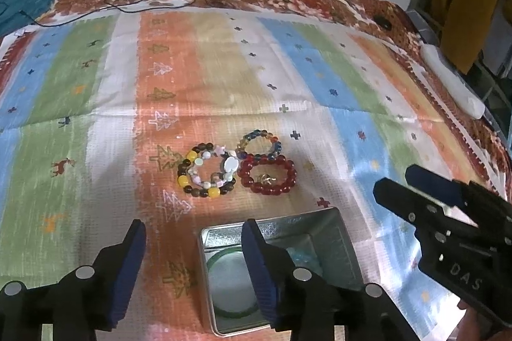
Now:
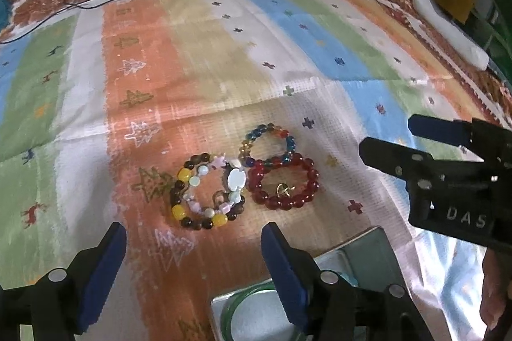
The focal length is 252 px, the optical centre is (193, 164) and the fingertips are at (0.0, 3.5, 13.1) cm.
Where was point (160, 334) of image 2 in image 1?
[153, 269]
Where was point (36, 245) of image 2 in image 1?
[60, 191]
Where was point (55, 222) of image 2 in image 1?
[80, 175]
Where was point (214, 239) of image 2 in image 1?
[207, 206]
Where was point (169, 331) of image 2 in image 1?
[161, 268]
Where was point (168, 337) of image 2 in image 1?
[159, 273]
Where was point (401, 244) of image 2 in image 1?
[360, 239]
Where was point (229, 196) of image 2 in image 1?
[223, 176]
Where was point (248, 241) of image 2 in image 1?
[233, 212]
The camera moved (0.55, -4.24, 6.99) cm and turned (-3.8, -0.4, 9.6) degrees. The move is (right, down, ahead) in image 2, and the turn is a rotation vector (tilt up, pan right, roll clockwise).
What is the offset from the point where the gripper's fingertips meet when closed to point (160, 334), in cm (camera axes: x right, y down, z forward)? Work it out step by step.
Match in image 1: (153, 269)
Lens distortion: too large to triangulate
Depth by eye ~ 16.7 cm
Right of the camera ~ -2.6 cm
Down from the camera ~ 13.6 cm
Offset = (right, down, depth) - fingertips = (-2.6, 13.6, 16.7) - (0.0, 3.5, 13.1) = (-2.6, 10.1, 3.6) cm
Would the fingertips close on that exact spot? no
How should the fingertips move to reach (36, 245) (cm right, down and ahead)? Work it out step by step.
Match in image 1: (60, 191)
Lens distortion: too large to triangulate
Depth by eye ~ 20.9 cm
Right of the camera ~ -15.8 cm
Down from the camera ~ 8.2 cm
Offset = (right, down, depth) - fingertips = (-15.8, 8.2, 20.9) - (0.0, 3.5, 13.1) = (-15.8, 4.7, 7.8) cm
Would the fingertips close on that exact spot? no
